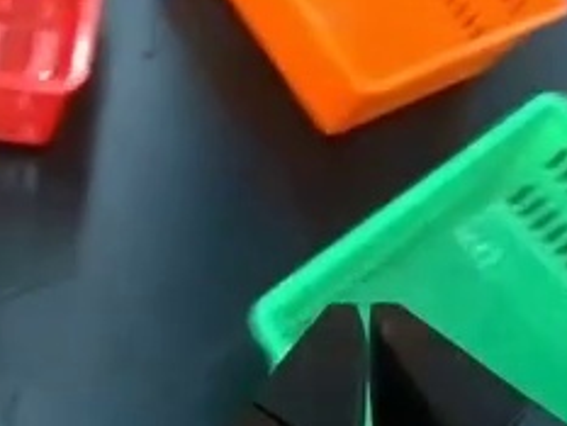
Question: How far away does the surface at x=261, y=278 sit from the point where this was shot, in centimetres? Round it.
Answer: approximately 28 centimetres

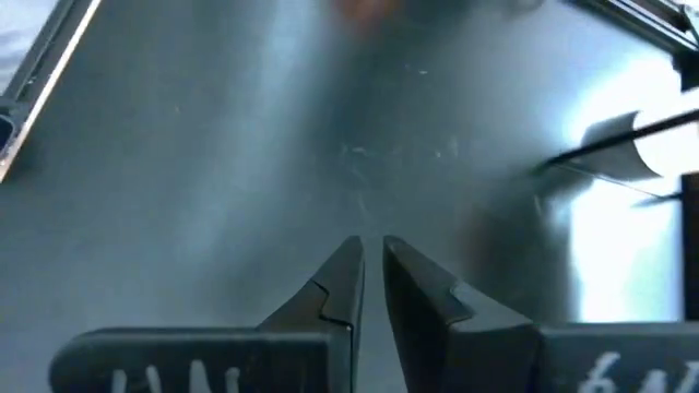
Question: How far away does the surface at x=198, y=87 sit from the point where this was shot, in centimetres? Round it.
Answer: approximately 29 centimetres

